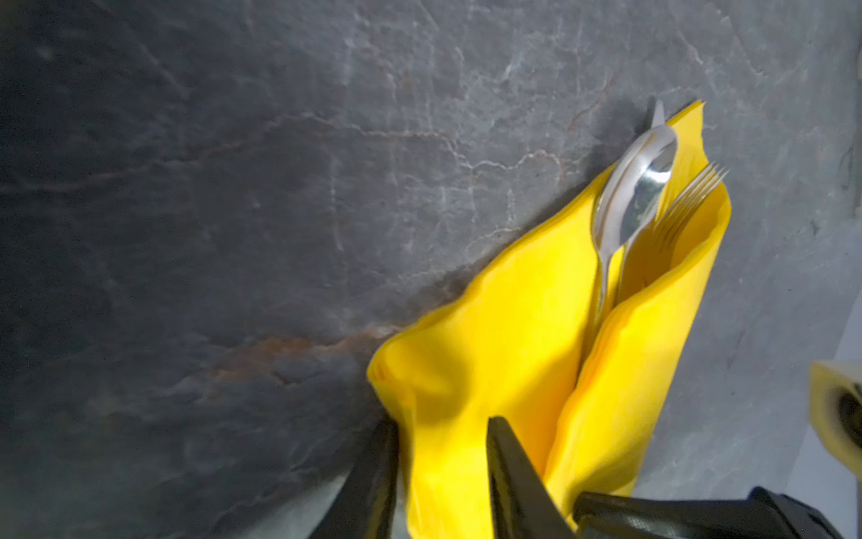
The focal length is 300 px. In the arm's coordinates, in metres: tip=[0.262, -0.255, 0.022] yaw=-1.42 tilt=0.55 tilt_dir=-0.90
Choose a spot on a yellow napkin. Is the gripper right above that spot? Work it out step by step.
Yellow napkin: pixel (486, 358)
Where the gripper would land: (431, 437)
Offset right in the picture ≈ 0.022 m
Offset up in the picture ≈ 0.020 m
Picture right, in the arm's axes = (cos(yaw), sin(yaw)) = (cos(-1.42), sin(-1.42)) = (0.150, -0.989)
Picture up, in the arm's axes = (-sin(yaw), cos(yaw)) = (0.989, 0.150)
Move = offset right * picture right + offset up * picture up = 0.022 * (0.150, -0.989) + 0.020 * (0.989, 0.150) = (0.023, -0.019) m
New position = tip + move = (0.262, -0.255) + (0.023, -0.019) = (0.285, -0.274) m
Distance to move = sqrt(0.023^2 + (-0.019)^2) = 0.030 m
Lined up (within 0.02 m)? 0.030 >= 0.02, so no
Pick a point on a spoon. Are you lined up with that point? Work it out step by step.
Spoon: pixel (626, 206)
Where the gripper would land: (431, 437)
Offset right in the picture ≈ 0.078 m
Offset up in the picture ≈ 0.067 m
Picture right, in the arm's axes = (cos(yaw), sin(yaw)) = (cos(-1.42), sin(-1.42)) = (0.150, -0.989)
Picture up, in the arm's axes = (-sin(yaw), cos(yaw)) = (0.989, 0.150)
Move = offset right * picture right + offset up * picture up = 0.078 * (0.150, -0.989) + 0.067 * (0.989, 0.150) = (0.078, -0.067) m
New position = tip + move = (0.262, -0.255) + (0.078, -0.067) = (0.340, -0.322) m
Distance to move = sqrt(0.078^2 + (-0.067)^2) = 0.103 m
Lined up (within 0.02 m)? 0.103 >= 0.02, so no
